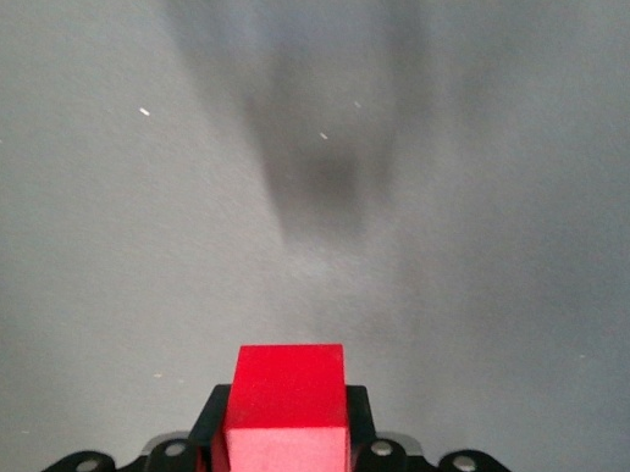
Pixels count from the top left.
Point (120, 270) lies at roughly 8.8 inches from the camera.
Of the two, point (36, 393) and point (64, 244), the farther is point (36, 393).
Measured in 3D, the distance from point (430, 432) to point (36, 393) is 9.0 inches.
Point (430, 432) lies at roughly 10.8 inches from the camera.
